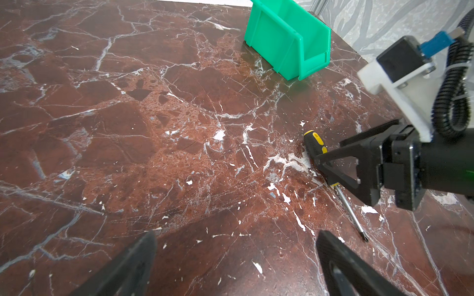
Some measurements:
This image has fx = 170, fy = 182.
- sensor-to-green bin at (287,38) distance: 30.8 centimetres
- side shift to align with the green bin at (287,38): right 10.0 centimetres
